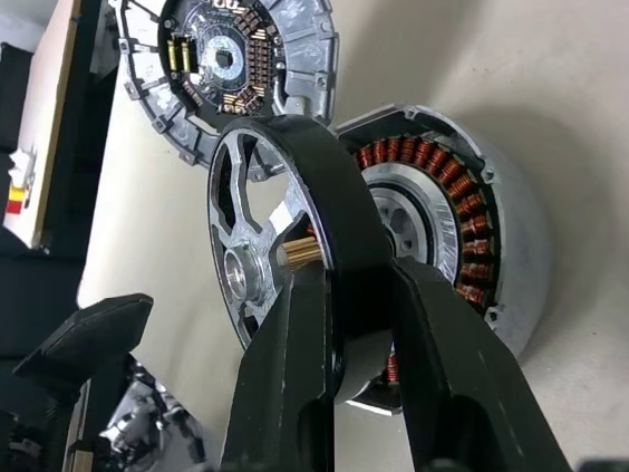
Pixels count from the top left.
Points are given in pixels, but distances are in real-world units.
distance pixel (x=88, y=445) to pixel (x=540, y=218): 19.5 cm.
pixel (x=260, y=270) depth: 12.9 cm.
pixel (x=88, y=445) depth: 18.4 cm.
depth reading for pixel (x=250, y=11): 13.4 cm.
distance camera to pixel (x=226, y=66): 14.6 cm.
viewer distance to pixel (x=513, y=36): 13.8 cm.
